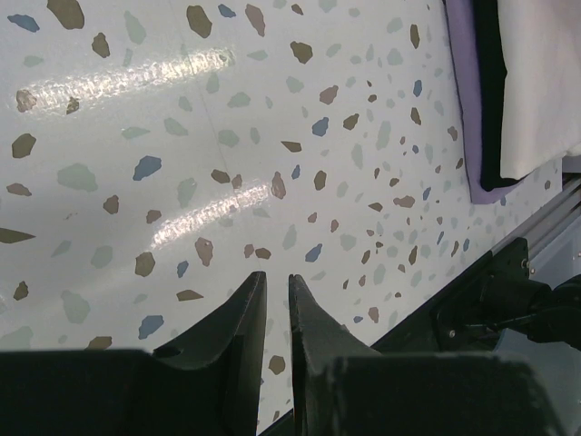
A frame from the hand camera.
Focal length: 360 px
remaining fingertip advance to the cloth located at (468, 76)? About 0.256 m
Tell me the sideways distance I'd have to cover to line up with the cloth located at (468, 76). Right 0.181 m
